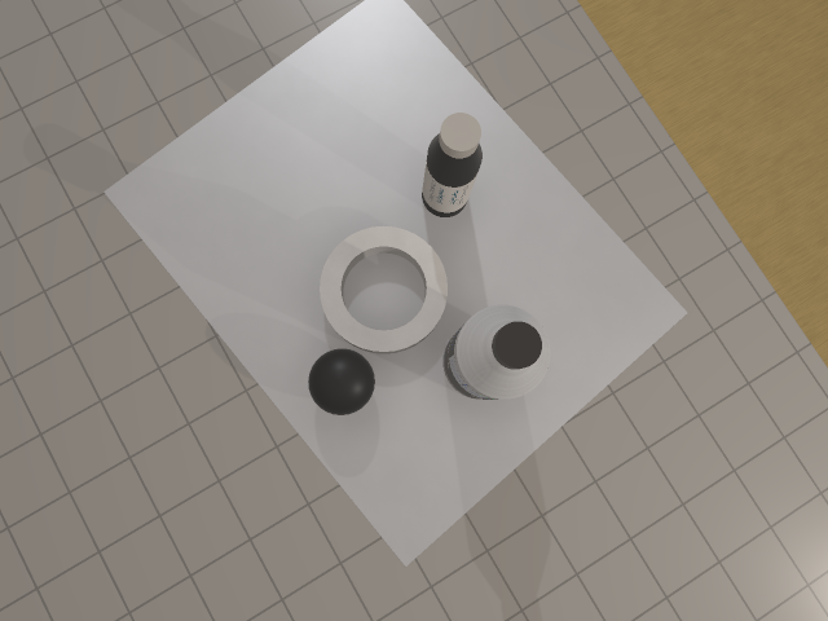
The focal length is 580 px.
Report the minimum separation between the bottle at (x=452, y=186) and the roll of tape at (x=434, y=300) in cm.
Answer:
3.2 cm
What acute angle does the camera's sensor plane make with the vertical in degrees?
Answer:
81°
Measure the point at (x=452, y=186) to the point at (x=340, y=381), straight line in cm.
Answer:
18.2 cm
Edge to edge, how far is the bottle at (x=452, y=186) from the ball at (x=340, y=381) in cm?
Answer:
15.0 cm
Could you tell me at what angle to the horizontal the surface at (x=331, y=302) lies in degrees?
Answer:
0°
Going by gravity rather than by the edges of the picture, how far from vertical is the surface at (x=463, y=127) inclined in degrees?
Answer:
90°
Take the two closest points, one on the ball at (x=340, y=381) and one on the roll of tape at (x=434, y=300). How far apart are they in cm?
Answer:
0.5 cm
